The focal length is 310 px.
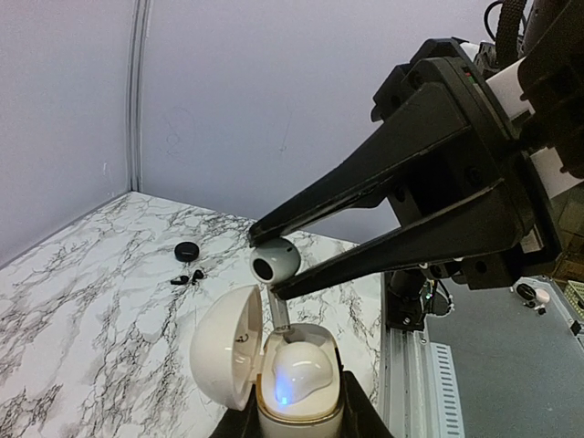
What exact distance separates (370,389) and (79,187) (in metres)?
0.766

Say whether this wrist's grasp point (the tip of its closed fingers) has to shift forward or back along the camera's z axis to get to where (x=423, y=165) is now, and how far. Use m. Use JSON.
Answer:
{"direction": "forward", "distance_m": 0.027}

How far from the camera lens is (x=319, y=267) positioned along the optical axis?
0.294 ft

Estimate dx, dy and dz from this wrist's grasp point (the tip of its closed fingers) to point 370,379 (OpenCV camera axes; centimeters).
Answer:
(9.9, 15.6, 28.2)

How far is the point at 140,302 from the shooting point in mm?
438

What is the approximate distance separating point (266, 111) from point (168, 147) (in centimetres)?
30.7

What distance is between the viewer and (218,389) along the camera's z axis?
0.062 metres

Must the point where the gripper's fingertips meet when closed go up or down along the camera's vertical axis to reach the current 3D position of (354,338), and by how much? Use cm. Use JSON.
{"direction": "down", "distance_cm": 11.9}

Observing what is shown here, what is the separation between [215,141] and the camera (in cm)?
75.3

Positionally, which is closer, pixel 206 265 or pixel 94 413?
pixel 94 413

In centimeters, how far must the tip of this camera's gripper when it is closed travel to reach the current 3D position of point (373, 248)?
5.1

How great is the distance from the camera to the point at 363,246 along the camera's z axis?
89 millimetres

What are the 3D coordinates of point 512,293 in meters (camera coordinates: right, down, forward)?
(0.517, 0.164, 0.606)

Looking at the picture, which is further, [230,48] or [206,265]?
[230,48]

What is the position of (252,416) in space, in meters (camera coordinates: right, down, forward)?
(-0.012, 0.050, 0.069)

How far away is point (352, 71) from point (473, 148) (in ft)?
2.012

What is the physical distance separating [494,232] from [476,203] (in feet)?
0.035

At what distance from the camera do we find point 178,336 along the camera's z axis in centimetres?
39.6

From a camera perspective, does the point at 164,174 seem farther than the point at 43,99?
Yes

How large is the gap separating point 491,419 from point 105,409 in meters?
0.503

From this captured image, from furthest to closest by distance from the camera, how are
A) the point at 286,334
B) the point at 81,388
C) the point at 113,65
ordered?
1. the point at 113,65
2. the point at 81,388
3. the point at 286,334

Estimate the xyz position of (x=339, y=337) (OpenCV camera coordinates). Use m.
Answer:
(0.064, 0.169, 0.443)

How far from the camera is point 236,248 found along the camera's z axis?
2.043 feet

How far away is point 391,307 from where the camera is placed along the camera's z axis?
51.0 cm

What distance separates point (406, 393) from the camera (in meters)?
0.359

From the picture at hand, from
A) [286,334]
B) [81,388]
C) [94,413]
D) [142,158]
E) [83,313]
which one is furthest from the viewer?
[142,158]

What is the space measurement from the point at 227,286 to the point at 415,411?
1.169ft
